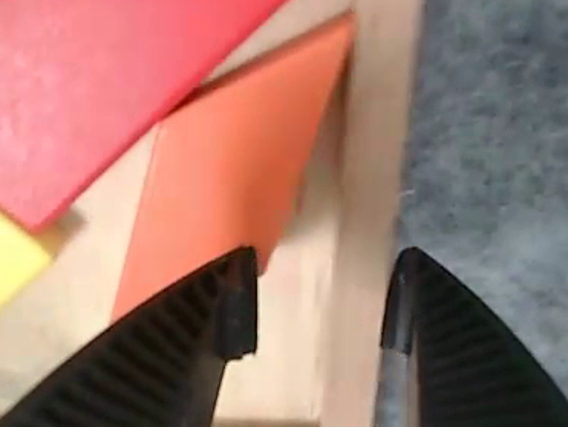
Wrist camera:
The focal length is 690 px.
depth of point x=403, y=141 11.8 cm.
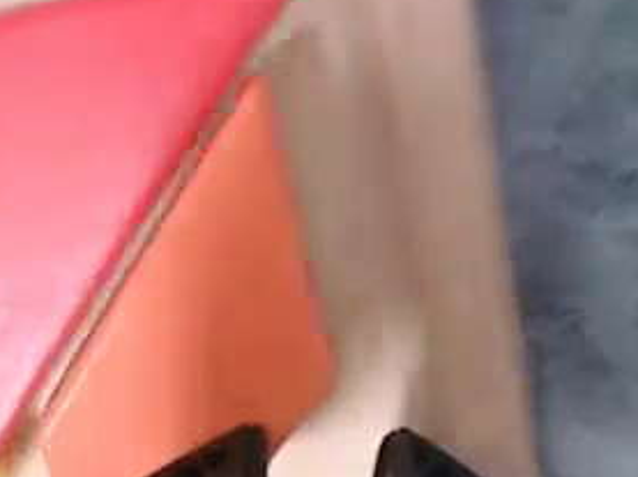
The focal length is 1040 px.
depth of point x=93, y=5 11.3 cm.
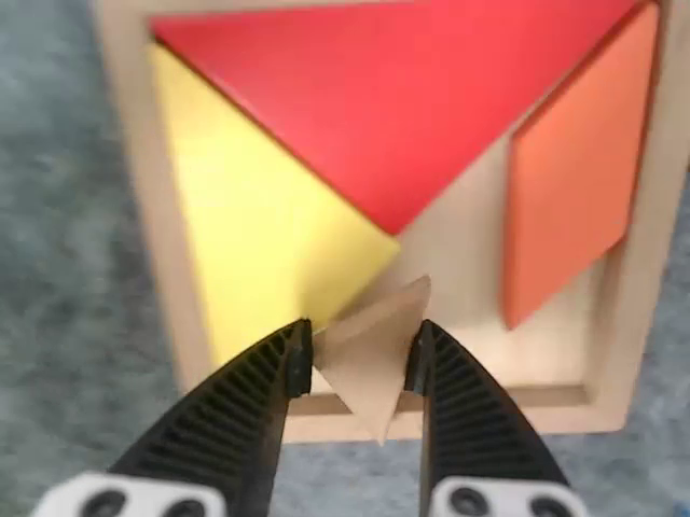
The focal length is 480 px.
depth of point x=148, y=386 15.2 cm.
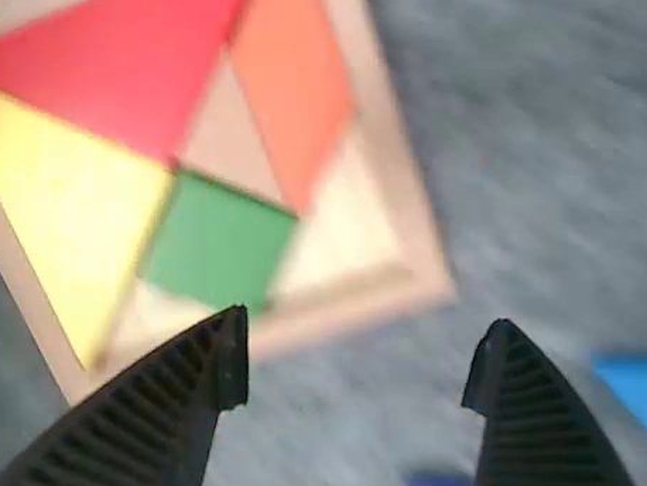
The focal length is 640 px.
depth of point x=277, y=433 21.2 cm.
